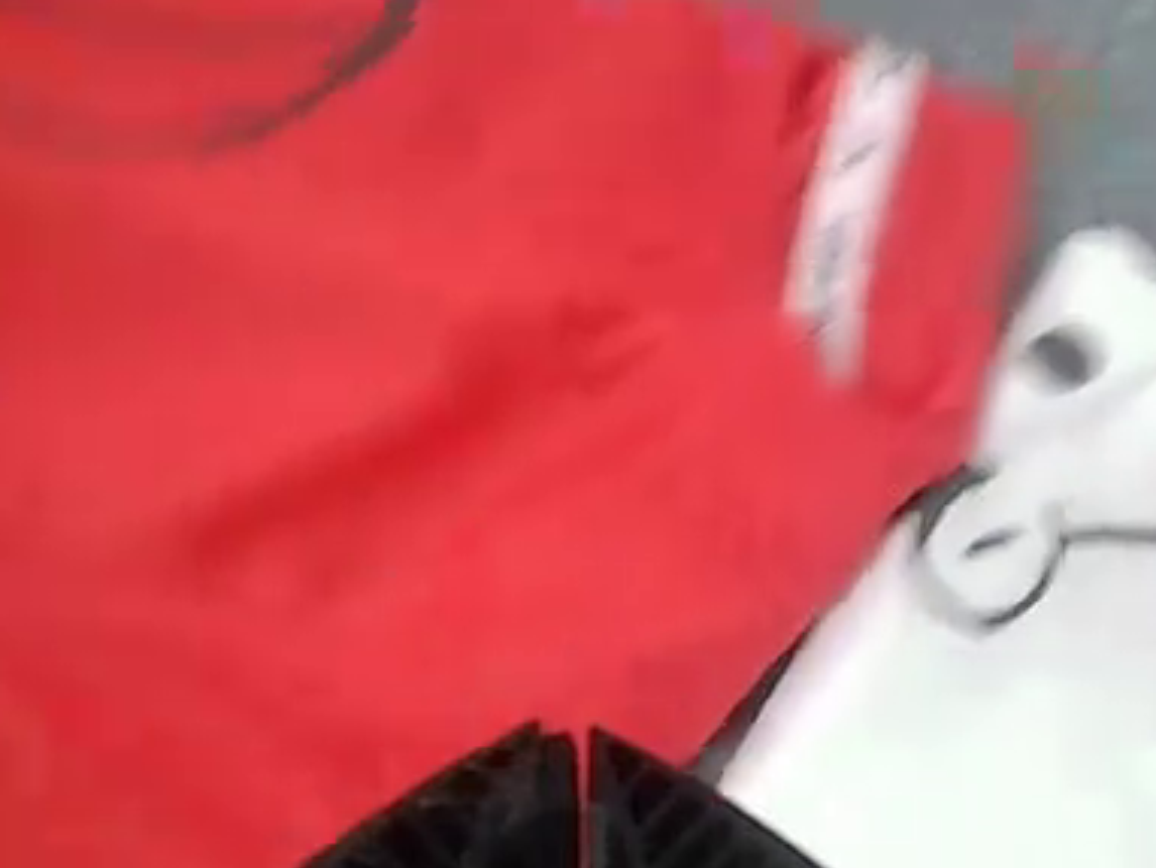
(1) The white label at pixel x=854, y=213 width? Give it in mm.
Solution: It measures about 13 mm.
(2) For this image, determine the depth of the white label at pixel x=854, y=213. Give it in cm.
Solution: That's 22.3 cm.
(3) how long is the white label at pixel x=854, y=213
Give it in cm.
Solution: 4.8 cm or so.
